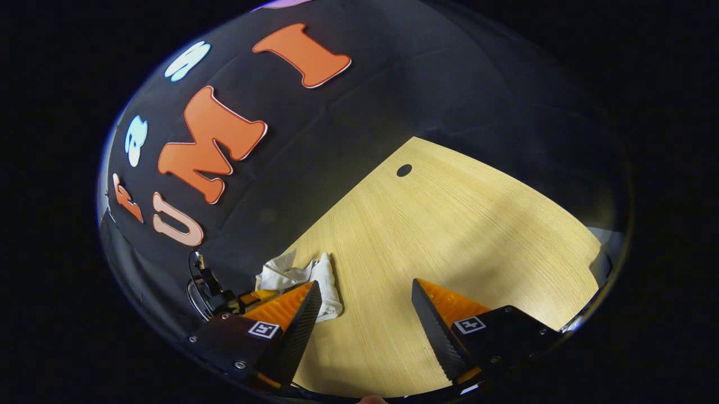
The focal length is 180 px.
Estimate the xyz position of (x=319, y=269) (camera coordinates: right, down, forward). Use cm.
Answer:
(-10.9, 18.8, 44.0)

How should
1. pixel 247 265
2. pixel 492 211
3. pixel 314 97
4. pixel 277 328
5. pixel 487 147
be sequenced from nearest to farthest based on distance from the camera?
pixel 277 328 < pixel 492 211 < pixel 314 97 < pixel 487 147 < pixel 247 265

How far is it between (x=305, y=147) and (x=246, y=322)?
49.6cm

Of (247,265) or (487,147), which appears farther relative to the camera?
(247,265)

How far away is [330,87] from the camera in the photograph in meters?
0.372

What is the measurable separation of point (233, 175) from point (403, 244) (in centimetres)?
51.4

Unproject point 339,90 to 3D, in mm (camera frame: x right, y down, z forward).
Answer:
(-58, -356, 387)

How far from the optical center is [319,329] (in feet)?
1.076

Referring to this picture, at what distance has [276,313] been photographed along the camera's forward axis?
0.086 meters

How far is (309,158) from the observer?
1.633 ft

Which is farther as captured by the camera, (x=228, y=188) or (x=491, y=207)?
(x=228, y=188)

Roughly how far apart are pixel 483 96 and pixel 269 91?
61.8 cm

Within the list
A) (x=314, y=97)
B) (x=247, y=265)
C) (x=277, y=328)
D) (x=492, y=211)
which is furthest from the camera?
(x=247, y=265)

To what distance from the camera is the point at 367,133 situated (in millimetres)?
507

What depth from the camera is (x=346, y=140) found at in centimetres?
50.1

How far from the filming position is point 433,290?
11.6cm

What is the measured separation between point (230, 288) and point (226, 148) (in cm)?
91.4

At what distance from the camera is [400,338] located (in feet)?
0.709

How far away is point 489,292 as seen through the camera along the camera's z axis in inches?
7.13

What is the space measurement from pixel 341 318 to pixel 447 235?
0.977ft

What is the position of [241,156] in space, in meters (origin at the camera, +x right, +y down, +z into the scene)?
(-0.338, -0.160, 0.408)

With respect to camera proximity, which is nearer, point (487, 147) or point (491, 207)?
point (491, 207)

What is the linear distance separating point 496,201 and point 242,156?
622 millimetres
